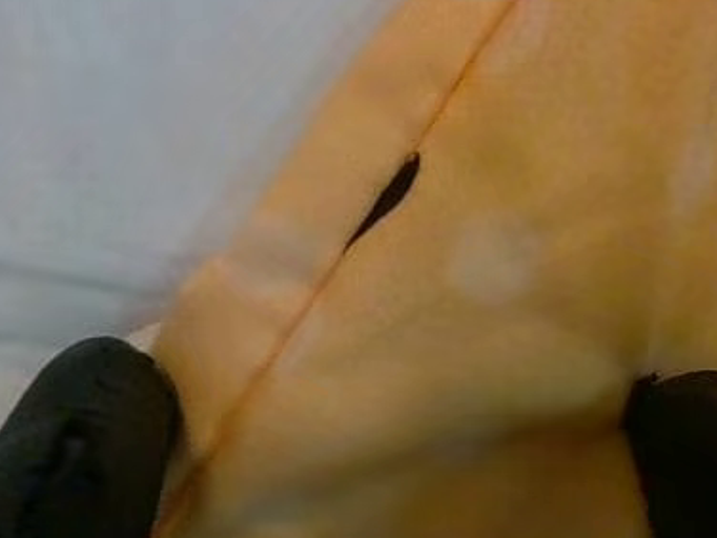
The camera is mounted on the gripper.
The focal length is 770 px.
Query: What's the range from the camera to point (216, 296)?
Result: 9.8cm
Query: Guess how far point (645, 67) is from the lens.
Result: 8.8cm
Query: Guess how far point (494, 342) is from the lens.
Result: 9.4cm
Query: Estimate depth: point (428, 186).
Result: 9.1cm
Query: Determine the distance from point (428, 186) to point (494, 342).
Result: 2.1cm
